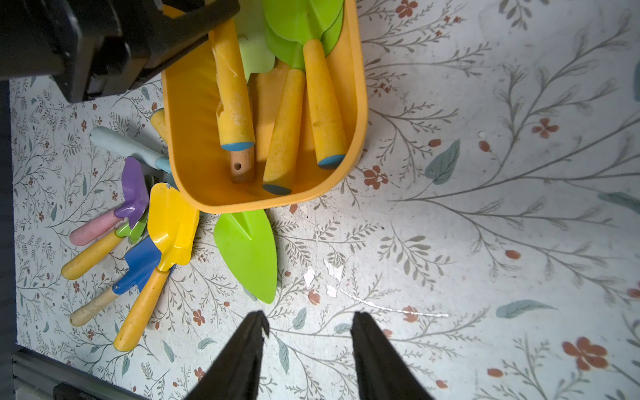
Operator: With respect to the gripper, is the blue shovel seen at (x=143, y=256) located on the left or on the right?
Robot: Left
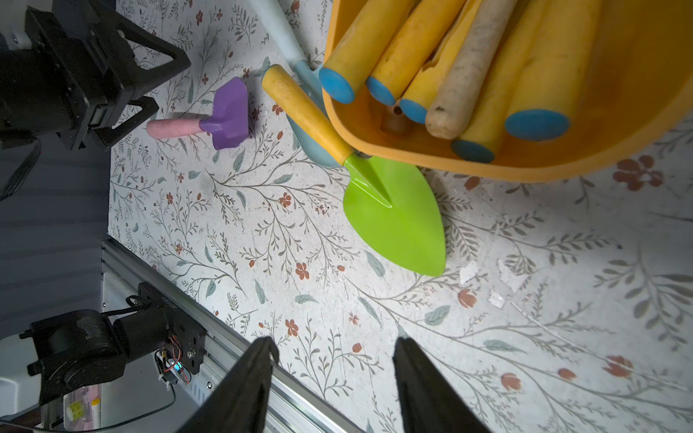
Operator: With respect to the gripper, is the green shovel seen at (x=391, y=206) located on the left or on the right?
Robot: Right
